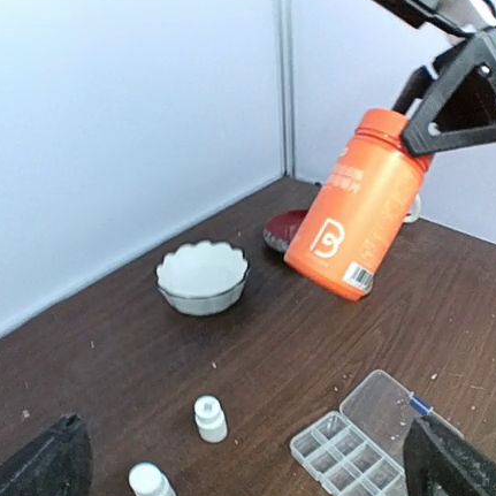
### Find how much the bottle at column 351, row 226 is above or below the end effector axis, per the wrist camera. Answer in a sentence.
Go 0.009 meters up.

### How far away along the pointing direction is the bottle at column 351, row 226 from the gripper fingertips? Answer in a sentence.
The bottle at column 351, row 226 is 0.133 meters ahead.

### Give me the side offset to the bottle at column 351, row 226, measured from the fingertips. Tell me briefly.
Should be 0.057 meters right.

